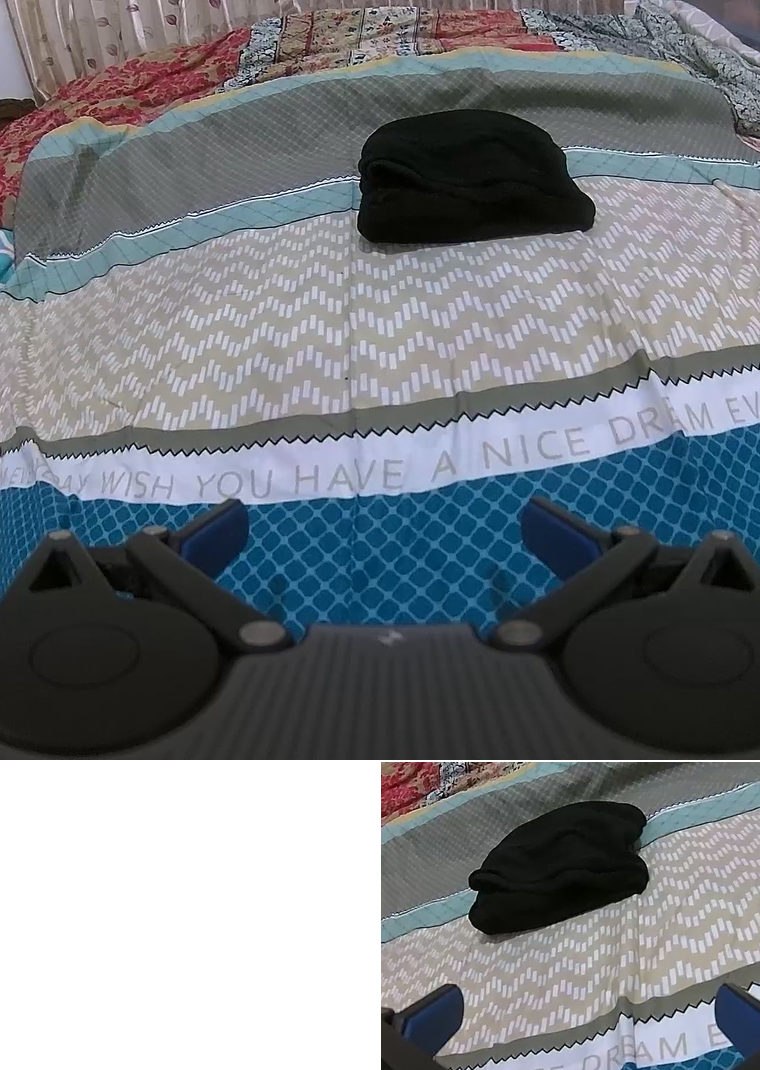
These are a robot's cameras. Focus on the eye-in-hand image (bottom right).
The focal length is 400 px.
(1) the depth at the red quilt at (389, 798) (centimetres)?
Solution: 105.2 cm
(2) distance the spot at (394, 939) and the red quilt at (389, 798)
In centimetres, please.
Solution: 63.0 cm
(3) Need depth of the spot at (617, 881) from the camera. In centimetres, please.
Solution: 43.2 cm
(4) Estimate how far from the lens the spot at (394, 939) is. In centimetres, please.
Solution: 60.6 cm
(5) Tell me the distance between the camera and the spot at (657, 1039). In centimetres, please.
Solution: 26.5 cm
